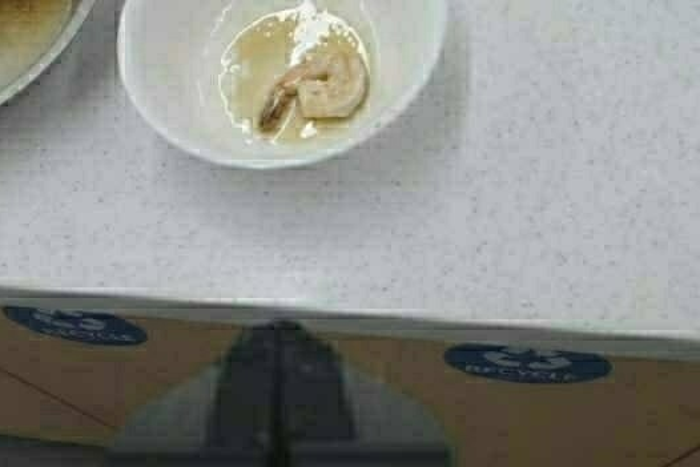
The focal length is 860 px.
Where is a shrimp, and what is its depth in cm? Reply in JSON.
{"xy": [329, 83], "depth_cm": 40.7}
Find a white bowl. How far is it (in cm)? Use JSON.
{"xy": [172, 40], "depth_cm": 41.3}
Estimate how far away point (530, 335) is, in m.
0.386
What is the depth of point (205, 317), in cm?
42.3
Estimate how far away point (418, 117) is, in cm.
40.6
